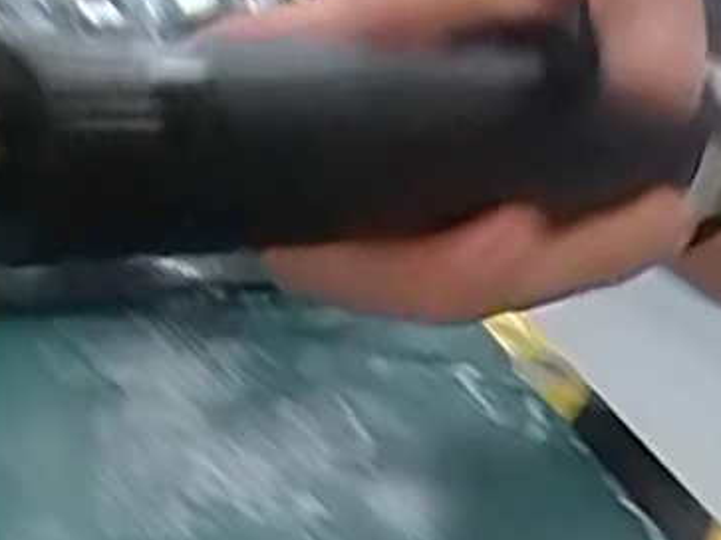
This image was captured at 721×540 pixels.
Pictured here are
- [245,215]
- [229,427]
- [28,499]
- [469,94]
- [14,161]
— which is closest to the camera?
[14,161]

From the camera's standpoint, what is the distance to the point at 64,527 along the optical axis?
0.301 metres

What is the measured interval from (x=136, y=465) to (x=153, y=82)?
0.169m

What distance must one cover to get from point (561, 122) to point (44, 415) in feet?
0.610

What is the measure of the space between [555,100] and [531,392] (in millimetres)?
166

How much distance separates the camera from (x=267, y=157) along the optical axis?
20.3cm

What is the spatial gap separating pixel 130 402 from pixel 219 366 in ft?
0.115

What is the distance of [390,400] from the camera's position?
1.237ft

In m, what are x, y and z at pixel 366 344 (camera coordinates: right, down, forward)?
(0.002, 0.026, 0.400)

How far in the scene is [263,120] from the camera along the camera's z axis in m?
0.204

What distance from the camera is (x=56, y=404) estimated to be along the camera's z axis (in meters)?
0.348

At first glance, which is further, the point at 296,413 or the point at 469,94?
the point at 296,413

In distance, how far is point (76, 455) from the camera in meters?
0.328

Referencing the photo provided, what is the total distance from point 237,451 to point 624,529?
0.368 ft

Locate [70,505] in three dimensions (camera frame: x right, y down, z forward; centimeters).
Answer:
(-7.8, 6.4, 30.8)

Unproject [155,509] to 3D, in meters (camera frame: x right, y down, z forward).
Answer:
(-0.056, 0.066, 0.314)

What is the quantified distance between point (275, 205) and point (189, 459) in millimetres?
153

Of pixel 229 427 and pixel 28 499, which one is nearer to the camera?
pixel 28 499

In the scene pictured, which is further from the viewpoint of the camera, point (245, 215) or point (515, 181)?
point (515, 181)

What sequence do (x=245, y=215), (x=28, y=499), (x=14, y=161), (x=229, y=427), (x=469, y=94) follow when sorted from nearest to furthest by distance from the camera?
(x=14, y=161)
(x=245, y=215)
(x=469, y=94)
(x=28, y=499)
(x=229, y=427)

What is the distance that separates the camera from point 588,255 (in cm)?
25.4

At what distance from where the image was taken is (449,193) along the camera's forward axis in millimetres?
230

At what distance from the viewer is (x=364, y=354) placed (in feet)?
1.303
